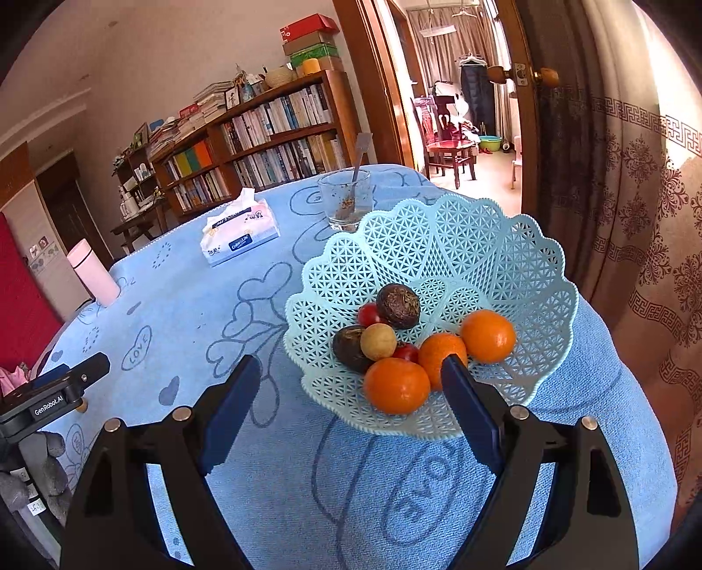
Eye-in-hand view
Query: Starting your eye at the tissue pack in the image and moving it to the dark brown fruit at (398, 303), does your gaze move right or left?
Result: right
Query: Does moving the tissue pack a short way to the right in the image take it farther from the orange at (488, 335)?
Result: no
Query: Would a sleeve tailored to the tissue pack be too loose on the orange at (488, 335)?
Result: yes
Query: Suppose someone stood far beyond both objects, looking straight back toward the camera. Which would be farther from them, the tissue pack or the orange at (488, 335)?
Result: the orange
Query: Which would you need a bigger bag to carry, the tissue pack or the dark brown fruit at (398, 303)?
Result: the tissue pack
